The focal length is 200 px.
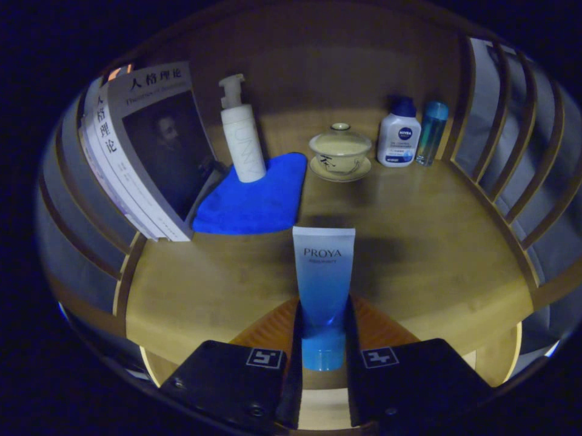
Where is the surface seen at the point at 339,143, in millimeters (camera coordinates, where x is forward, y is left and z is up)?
(211, -54, 103)

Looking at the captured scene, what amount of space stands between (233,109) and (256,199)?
13.4 cm

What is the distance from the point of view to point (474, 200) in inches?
7.53

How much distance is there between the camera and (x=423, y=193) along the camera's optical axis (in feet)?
0.721

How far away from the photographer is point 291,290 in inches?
6.32

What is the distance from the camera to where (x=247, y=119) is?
216mm

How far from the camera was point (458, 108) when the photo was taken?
0.572 feet

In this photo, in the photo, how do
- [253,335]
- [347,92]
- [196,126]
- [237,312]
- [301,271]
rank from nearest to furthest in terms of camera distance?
[253,335] < [301,271] < [237,312] < [347,92] < [196,126]

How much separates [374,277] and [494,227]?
199 mm

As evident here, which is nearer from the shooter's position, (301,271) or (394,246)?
(301,271)

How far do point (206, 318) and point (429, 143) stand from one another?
1.335 feet

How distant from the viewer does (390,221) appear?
0.644ft

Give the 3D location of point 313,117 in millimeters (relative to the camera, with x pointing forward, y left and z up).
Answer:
(242, -25, 165)

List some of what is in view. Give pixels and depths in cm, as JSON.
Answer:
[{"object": "wooden countertop", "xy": [436, 254], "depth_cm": 15.4}, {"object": "saucer", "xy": [331, 177], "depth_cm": 24.1}, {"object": "white pump bottle", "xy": [241, 135], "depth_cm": 22.8}, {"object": "slim teal bottle", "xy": [432, 132], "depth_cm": 22.0}, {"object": "white lotion bottle", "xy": [399, 135], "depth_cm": 21.9}, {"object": "blue tube", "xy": [323, 285], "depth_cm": 11.9}]

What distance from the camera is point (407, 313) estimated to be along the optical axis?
12.2cm

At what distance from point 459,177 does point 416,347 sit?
326 mm

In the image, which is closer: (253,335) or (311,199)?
(253,335)

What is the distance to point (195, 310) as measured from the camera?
6.08 inches
